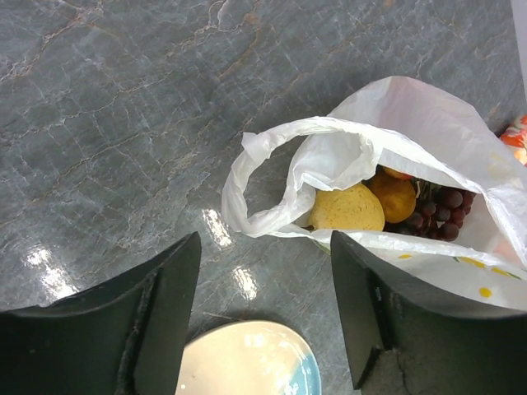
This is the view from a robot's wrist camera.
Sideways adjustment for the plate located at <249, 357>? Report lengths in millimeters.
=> left 17 mm
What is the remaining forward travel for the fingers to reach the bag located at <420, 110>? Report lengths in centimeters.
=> 17.7 cm
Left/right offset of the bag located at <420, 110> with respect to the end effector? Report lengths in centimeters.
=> right 14.6 cm
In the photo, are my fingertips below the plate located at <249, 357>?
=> no
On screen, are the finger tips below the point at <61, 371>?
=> no
